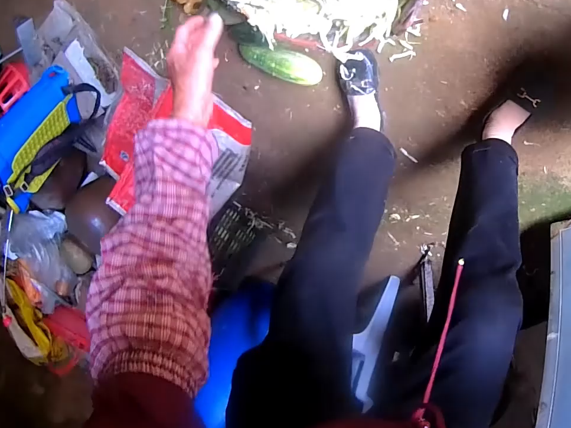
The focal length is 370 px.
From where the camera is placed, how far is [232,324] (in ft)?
4.691

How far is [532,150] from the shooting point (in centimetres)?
66.4

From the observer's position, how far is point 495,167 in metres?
0.539

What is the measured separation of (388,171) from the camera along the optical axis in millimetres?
693

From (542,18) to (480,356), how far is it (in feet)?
1.856

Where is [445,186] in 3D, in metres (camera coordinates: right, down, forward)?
(0.413, -0.069, 0.880)

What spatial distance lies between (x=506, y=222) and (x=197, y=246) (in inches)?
17.03

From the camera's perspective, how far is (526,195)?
2.450ft

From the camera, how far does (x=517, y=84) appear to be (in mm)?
574

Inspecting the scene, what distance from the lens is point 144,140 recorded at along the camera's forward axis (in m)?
0.356

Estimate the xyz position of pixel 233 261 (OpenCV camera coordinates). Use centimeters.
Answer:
(-20.3, 18.1, 138.5)

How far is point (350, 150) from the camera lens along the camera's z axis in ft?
2.272

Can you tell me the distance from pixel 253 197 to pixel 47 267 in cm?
99.1

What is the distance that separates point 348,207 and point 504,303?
0.970ft

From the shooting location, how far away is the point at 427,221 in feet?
3.311

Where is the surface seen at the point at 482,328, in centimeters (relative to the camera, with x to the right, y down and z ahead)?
(23.7, 15.1, 39.2)
